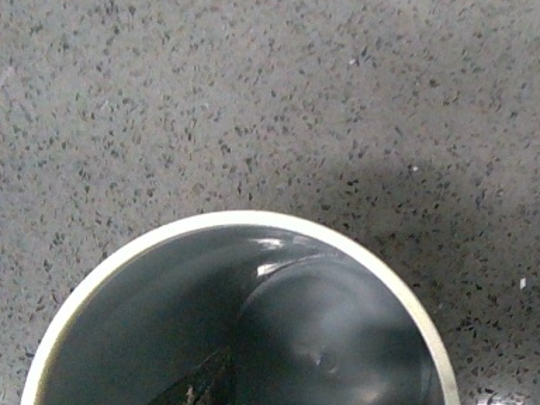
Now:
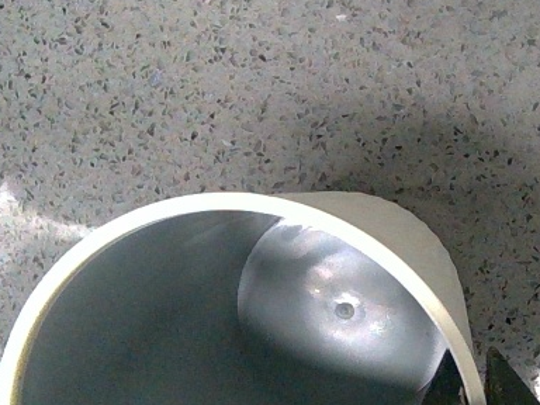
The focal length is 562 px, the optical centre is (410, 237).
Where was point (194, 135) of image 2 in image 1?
out of view
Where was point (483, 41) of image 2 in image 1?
[22, 52]
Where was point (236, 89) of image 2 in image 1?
out of view
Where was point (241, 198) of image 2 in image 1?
moved
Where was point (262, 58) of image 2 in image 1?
out of view
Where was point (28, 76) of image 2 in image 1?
out of view
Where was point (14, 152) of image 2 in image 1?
out of view
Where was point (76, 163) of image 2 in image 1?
out of view
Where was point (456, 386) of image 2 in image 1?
on the gripper
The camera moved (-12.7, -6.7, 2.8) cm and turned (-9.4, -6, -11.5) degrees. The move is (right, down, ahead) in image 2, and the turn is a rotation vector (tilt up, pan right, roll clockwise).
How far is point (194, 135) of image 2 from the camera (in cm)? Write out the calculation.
In image 1: out of view, so can't triangulate
Depth ~ 19.1 cm
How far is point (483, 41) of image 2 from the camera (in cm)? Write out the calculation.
In image 1: (22, 52)
Lens distortion: small
Without the rotation = (22, 52) rotated by (9.4, 6, 11.5) degrees = (130, -113)
Disparity in x = 130 - 483 = -353 px
Pixels from centre = 130 - 410 = -280 px
Depth = (focal length * move right - pixels from centre * move ahead) / disparity = (562 * (-12.7) - (-280) * 2.8) / (-353) = (-7137.4 - (-784)) / (-353) = -6353.4 / (-353) = 18.0 cm
